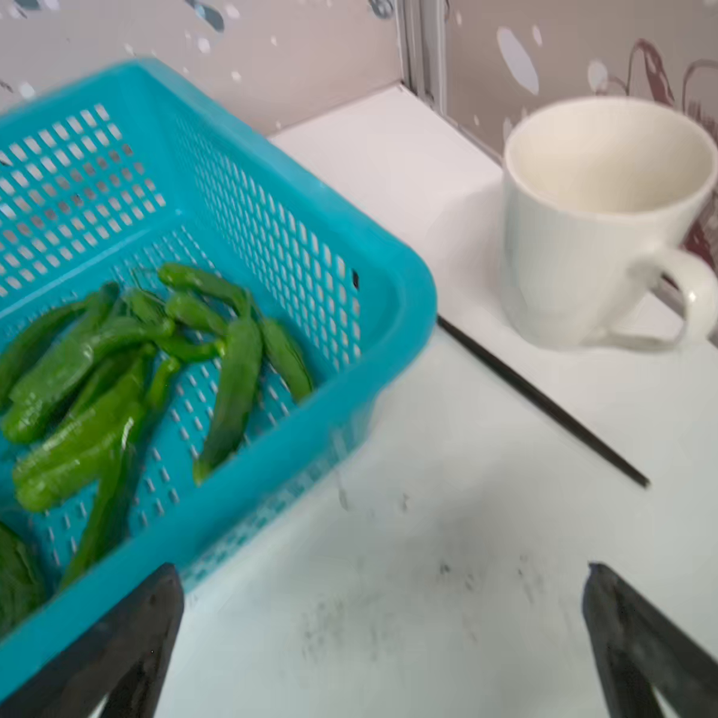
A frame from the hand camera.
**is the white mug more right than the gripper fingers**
Yes.

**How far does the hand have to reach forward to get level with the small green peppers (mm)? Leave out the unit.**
147

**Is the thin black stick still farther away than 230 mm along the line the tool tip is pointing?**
No.

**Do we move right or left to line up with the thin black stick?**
right

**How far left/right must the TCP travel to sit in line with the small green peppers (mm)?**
left by 166

